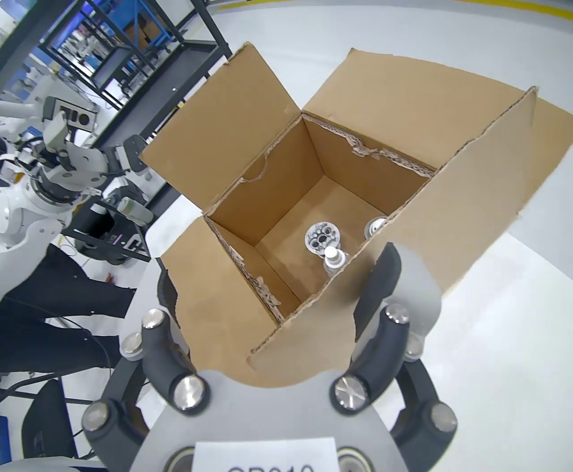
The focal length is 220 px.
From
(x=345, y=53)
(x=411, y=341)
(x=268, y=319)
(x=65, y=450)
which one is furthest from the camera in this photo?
(x=345, y=53)

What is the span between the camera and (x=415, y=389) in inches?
2.77

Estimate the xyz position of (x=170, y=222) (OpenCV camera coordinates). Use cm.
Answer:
(-32.4, -4.8, 64.7)

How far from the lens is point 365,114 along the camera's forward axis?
271mm

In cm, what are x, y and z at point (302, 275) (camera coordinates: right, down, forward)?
(4.2, 6.8, 40.2)

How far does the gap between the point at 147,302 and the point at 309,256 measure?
0.339 metres

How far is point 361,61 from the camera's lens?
302mm

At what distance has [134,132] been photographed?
64.5cm

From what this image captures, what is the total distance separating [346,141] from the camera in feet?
0.952

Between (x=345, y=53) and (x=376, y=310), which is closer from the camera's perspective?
(x=376, y=310)

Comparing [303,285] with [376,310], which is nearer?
[376,310]

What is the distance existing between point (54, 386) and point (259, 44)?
2.948m

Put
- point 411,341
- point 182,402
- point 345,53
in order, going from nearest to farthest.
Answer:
point 182,402 < point 411,341 < point 345,53

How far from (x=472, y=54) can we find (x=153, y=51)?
3.387 metres

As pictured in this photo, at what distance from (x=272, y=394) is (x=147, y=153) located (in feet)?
1.089

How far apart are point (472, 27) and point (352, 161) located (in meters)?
1.781

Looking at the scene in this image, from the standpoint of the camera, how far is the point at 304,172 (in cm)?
41.2

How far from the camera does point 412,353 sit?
0.238 feet

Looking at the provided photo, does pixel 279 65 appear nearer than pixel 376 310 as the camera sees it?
No

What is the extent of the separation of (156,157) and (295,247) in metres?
0.275

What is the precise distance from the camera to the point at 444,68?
230mm

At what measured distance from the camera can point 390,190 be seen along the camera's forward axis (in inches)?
11.69

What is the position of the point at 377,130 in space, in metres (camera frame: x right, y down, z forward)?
(0.119, -0.132, 0.254)
